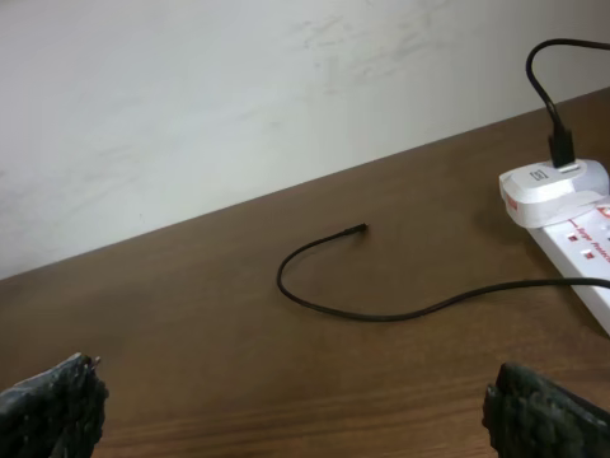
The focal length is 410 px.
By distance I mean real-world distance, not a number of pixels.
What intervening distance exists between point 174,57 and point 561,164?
18.48 inches

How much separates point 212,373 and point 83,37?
0.470 metres

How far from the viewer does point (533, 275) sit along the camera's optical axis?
0.323m

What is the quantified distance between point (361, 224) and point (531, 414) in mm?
395

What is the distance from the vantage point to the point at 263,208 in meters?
0.608

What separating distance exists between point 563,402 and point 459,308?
0.261 meters

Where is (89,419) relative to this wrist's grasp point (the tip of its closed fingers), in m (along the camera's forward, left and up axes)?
(-0.004, 0.046, -0.008)

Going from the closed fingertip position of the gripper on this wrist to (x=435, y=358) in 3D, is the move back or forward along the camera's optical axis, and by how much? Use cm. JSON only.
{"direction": "forward", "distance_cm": 19.6}

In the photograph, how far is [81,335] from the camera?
48.3 cm

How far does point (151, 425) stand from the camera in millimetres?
327

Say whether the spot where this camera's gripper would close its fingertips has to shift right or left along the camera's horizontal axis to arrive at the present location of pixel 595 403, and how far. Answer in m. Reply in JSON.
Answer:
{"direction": "right", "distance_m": 0.163}

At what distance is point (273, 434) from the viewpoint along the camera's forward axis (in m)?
0.283

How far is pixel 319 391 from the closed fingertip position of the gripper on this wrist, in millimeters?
221

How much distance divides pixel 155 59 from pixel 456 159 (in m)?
0.418

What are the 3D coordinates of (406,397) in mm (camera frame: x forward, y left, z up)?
(273, -67, -111)

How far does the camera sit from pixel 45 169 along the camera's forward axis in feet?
2.074

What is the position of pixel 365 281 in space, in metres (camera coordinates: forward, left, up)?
(0.386, -0.056, -0.049)

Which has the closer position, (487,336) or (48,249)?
(487,336)

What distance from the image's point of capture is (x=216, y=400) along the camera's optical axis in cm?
32.6

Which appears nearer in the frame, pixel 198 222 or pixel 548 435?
pixel 548 435

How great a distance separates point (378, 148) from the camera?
0.603 m

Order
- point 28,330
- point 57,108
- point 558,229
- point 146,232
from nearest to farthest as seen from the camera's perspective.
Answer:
point 558,229 → point 28,330 → point 57,108 → point 146,232

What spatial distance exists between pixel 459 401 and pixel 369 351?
7.6 cm

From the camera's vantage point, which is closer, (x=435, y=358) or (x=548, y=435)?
(x=548, y=435)

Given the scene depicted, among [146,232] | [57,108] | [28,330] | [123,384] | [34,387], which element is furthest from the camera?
[146,232]

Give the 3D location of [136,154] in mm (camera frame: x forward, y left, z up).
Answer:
(616, 254, 112)

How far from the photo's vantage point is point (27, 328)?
54.5 centimetres
